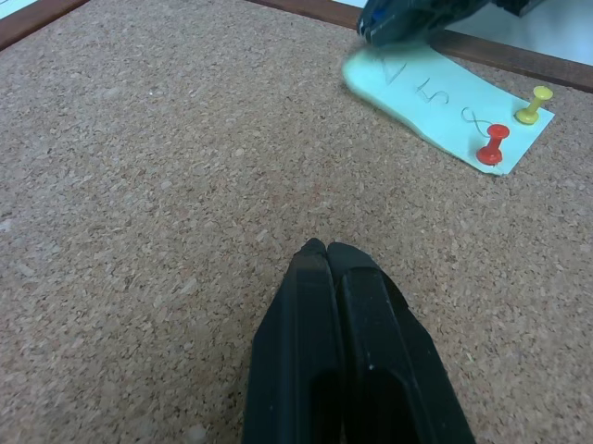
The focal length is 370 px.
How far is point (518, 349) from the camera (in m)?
0.09
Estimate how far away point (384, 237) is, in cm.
11.1
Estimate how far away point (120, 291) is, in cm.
9.8
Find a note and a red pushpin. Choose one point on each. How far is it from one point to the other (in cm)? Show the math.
Note: at (417, 85), depth ≈ 15.4 cm
Red pushpin: at (488, 154), depth ≈ 12.8 cm
Offset across the image ≈ 3.8 cm
Depth offset = 15.4 - 12.8 = 2.6 cm
Distance = √(offset across the image² + depth offset²) = √(3.8² + 2.6²) = 4.6 cm
